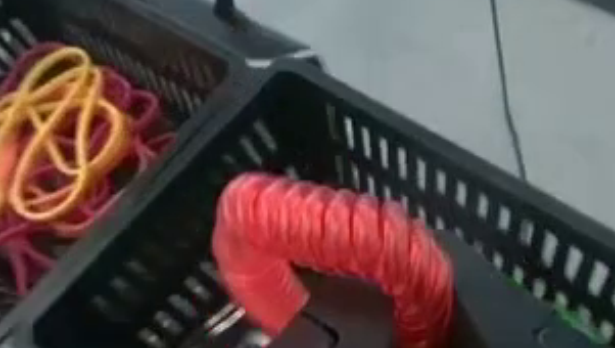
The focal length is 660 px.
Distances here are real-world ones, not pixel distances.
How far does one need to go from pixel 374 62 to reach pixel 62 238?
1.313 m

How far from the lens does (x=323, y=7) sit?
1.636 meters

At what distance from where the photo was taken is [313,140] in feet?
0.710

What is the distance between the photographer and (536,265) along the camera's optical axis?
177 millimetres

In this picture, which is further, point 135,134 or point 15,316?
point 135,134

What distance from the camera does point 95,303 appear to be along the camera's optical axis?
0.627 ft

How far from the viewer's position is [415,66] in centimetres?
146.7

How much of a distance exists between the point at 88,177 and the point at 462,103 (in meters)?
1.229

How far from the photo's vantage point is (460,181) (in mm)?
177

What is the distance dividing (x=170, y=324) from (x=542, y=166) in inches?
45.80

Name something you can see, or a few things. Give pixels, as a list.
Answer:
- red rubber band (317, 232)

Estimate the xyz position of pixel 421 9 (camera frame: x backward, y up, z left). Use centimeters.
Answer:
(-155.6, 39.4, -27.6)

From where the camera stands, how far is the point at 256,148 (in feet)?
0.687

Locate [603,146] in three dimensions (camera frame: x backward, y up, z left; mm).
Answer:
(-1253, 54, -580)

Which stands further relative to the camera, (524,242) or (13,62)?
(13,62)

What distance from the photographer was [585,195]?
121.2 centimetres

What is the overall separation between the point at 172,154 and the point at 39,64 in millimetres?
113
